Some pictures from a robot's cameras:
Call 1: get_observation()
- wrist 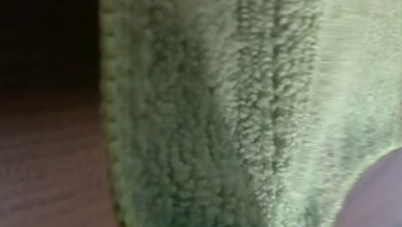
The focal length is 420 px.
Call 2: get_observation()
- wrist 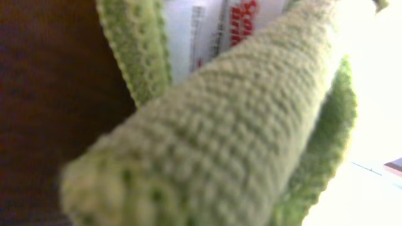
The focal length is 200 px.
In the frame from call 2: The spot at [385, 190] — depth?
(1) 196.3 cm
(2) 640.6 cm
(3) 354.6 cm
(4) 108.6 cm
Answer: (1)
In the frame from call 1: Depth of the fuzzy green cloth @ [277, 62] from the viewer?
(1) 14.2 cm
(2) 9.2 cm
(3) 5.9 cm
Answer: (1)
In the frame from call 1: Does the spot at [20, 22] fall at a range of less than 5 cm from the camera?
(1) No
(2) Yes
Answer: (1)
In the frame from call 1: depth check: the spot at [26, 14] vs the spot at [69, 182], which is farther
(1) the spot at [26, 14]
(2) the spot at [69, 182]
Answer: (2)
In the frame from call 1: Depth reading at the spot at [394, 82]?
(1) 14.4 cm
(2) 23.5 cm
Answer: (2)
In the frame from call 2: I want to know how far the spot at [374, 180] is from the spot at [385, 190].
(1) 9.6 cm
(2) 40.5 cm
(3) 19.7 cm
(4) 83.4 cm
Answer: (3)
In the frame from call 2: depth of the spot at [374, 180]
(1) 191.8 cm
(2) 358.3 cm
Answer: (1)
